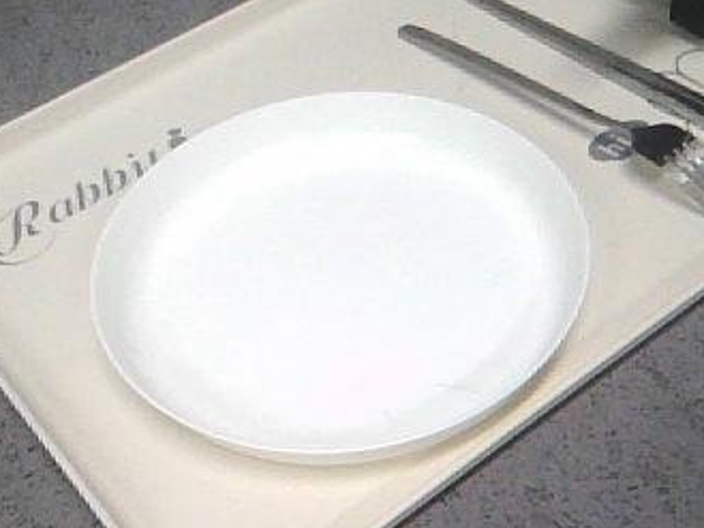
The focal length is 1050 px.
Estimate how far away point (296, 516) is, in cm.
33.9
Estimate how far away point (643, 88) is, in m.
0.45
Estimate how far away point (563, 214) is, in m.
0.39
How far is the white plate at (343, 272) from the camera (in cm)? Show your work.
True span ≈ 18.0 cm
Opposite edges: (95, 277), (587, 277)
Apparent span = 587 − 95 = 492 px
Distance = focal length × true span / apparent span = 1050 × 18.0 / 492 = 38.4 cm
